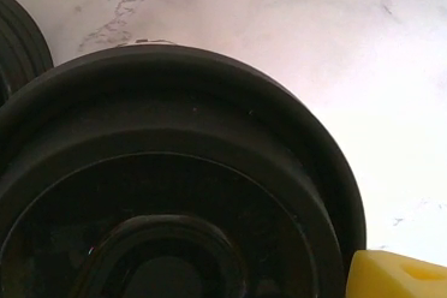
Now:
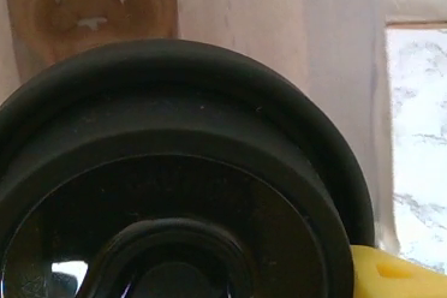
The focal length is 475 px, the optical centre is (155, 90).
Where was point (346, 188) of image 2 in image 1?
on the gripper
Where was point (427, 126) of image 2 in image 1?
out of view
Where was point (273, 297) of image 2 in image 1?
moved
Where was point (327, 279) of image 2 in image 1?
on the gripper
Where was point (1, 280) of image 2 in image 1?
moved
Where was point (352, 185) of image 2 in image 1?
on the gripper
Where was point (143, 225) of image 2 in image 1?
moved
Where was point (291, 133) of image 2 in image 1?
on the gripper
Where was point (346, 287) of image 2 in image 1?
on the gripper
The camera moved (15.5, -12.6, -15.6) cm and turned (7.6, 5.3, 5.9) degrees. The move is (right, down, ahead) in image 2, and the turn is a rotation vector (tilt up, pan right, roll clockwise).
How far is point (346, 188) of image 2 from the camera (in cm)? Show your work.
Same point in image 1: it moves with the camera, so can't triangulate
Estimated depth ~ 9.2 cm
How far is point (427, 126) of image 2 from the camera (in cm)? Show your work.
Same point in image 1: out of view, so can't triangulate
Estimated depth ~ 39.7 cm
